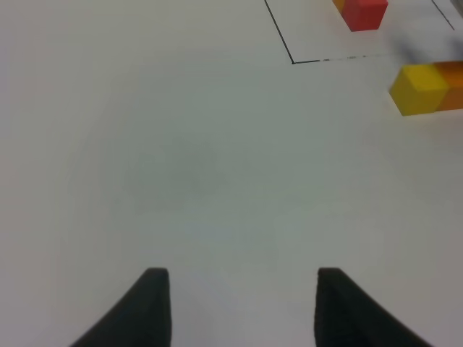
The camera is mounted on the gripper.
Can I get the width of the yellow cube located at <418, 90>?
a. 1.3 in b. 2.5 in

b. 2.5 in

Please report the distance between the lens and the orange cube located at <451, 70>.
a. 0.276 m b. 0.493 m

b. 0.493 m

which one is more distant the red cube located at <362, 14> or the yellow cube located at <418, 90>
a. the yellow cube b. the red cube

b. the red cube

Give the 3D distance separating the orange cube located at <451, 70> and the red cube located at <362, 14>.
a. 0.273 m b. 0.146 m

b. 0.146 m

